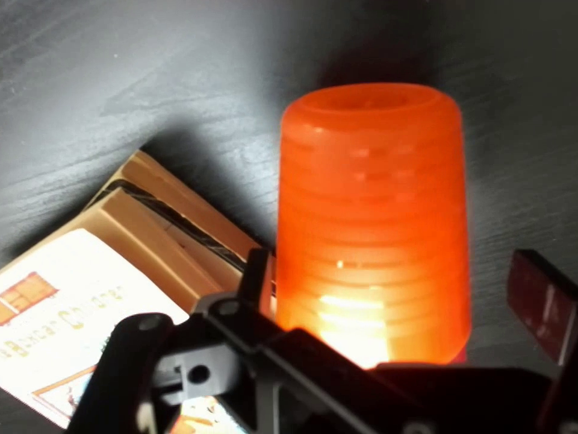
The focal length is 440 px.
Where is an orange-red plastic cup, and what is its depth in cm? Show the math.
Position in the image: (372, 276)
Endpoints: (278, 228), (466, 221)
Apparent size = √((466 - 278)² + (228 - 221)²) = 188 px
True size ≈ 6.2 cm
Depth = focal length × true size / apparent size = 440 × 6.2 / 188 = 14.5 cm
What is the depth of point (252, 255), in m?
0.146
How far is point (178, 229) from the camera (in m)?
0.184
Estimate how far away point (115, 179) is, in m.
0.174
